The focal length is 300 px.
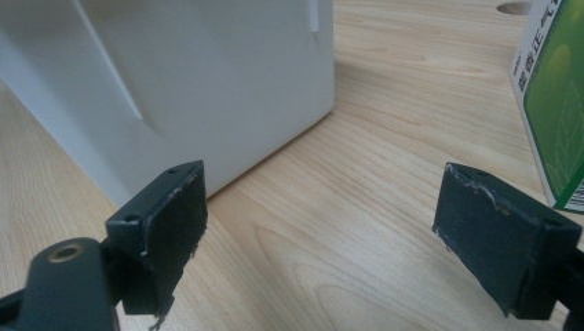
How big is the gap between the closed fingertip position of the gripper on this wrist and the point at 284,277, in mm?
52

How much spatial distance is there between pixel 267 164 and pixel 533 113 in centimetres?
16.2

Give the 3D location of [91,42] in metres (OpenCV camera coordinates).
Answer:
(-0.068, -0.042, 0.100)

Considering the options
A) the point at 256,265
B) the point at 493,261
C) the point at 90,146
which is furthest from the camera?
the point at 256,265

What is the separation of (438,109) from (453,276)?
129 millimetres

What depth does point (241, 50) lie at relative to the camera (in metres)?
0.144

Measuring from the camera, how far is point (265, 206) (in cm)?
16.9

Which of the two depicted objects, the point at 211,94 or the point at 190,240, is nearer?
the point at 190,240

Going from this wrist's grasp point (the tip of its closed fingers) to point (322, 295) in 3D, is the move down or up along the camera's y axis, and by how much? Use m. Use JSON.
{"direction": "down", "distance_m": 0.049}

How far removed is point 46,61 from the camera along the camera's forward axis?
0.095 metres

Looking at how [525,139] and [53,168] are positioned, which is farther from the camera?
[53,168]

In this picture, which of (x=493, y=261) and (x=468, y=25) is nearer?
(x=493, y=261)

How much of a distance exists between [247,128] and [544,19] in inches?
7.46

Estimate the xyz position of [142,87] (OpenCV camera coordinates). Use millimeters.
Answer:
(-60, -31, 119)

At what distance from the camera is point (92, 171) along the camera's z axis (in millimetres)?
126

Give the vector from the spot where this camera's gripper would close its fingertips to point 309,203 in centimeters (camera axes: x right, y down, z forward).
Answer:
(0.1, 1.5, 5.4)

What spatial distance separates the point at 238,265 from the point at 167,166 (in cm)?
5.9

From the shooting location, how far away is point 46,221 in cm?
18.4

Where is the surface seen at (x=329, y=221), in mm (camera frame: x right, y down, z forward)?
(20, 29, 155)

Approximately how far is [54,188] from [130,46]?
0.511ft

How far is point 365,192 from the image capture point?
16.6cm

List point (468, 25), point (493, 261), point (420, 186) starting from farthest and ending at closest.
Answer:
point (468, 25) > point (420, 186) > point (493, 261)

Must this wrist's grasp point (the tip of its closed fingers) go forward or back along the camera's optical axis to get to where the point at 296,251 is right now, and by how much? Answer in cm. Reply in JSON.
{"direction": "forward", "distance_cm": 3.2}

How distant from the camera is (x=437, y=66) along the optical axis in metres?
0.260

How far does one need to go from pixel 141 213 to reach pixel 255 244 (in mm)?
90

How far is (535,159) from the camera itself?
0.166m

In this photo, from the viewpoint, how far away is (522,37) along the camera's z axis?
21.1 centimetres
